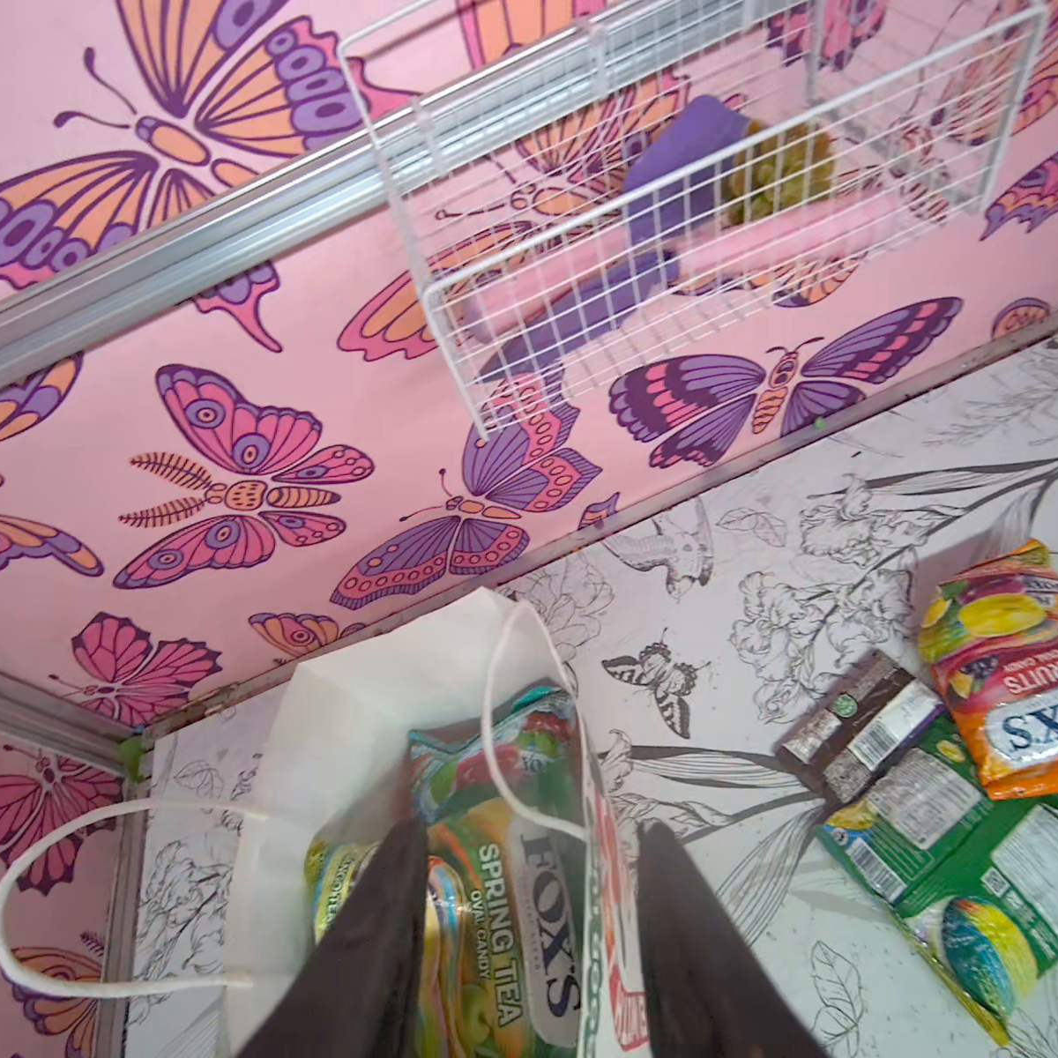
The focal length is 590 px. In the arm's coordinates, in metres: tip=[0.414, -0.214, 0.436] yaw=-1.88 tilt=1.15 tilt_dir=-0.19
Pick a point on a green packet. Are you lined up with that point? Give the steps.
Green packet: at (999, 879)
Going straight down, the gripper lands at: (676, 981)
Error right in the image ≈ 0.211 m
Error up in the image ≈ 0.044 m
Image right, in the arm's axes = (cos(yaw), sin(yaw)) = (cos(-1.88), sin(-1.88)) = (-0.304, -0.953)
Image up, in the arm's axes = (-sin(yaw), cos(yaw)) = (0.953, -0.304)
Move = error right × image right + error up × image up = 0.211 × (-0.304, -0.953) + 0.044 × (0.953, -0.304) = (-0.022, -0.214) m
Target = tip + move = (0.414, -0.214) + (-0.022, -0.214) = (0.392, -0.428) m
Length of the move = √((-0.022)² + (-0.214)²) = 0.215 m
Lined up (within 0.02 m)? 0.215 ≥ 0.02, so no
